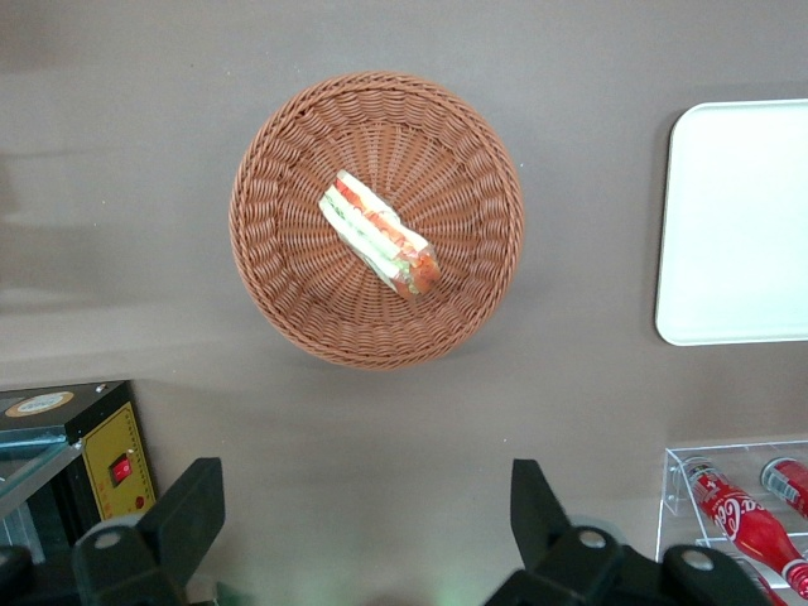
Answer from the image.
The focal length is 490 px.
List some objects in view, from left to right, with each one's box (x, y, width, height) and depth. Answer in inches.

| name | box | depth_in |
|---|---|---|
| black and yellow machine | [0, 381, 157, 182] | 18.8 |
| brown wicker basket | [230, 72, 294, 298] | 20.2 |
| wrapped sandwich | [319, 170, 122, 129] | 16.6 |
| white tray | [656, 100, 152, 246] | 21.8 |
| clear plastic bin | [656, 441, 152, 164] | 25.1 |
| red soda bottle | [683, 457, 125, 143] | 19.6 |

